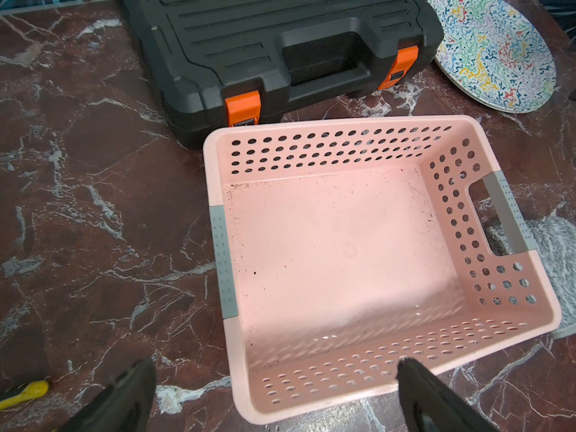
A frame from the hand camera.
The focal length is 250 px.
Input: Please tell me the depth of the pink perforated plastic basket at [362, 276] as seen from the camera. (in mm)
Output: 290 millimeters.
Input: Does the pink perforated plastic basket at [362, 276] appear on the right-hand side relative to the gripper?
Output: Yes.
Input: Give me the fingertip distance to the black plastic case at [304, 51]. (in mm)
Output: 310 millimeters.
